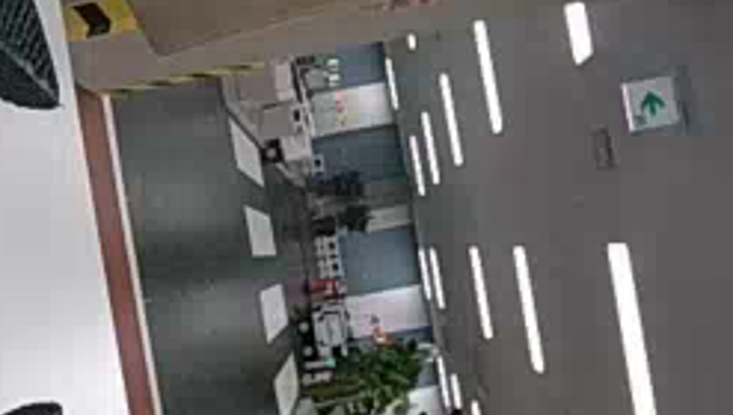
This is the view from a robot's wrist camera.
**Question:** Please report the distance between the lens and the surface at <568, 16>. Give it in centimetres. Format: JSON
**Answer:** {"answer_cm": 435.7}

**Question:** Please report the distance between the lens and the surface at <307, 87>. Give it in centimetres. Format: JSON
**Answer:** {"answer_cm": 841.2}

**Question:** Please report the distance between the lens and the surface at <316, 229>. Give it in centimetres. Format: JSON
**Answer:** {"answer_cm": 897.3}

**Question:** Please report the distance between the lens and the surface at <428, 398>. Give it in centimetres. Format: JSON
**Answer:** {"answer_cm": 893.2}

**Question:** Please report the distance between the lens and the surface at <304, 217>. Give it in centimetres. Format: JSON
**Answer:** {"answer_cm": 921.2}

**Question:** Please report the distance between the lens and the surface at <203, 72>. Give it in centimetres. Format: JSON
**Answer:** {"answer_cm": 288.5}

